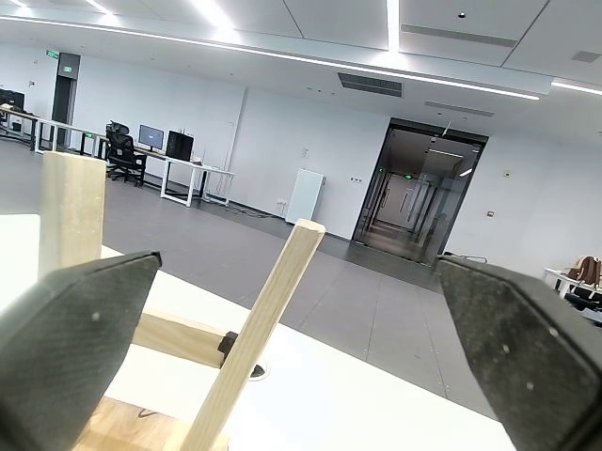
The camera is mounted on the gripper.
Distance from camera: which is greater, the spot at pixel (139, 277) or the spot at pixel (80, 244)? Format: JSON
Answer:
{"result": "spot at pixel (80, 244)"}
Distance from camera: which is greater, the spot at pixel (137, 286) or the spot at pixel (193, 407)? Format: JSON
Answer:
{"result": "spot at pixel (193, 407)"}
Distance from camera: which is greater, the spot at pixel (90, 258) or the spot at pixel (101, 370)? Format: JSON
Answer:
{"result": "spot at pixel (90, 258)"}
How far is the spot at pixel (351, 357) from me, looking through this camera? Report lengths in m. No need to be exact. Format: JSON
Answer:
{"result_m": 0.47}
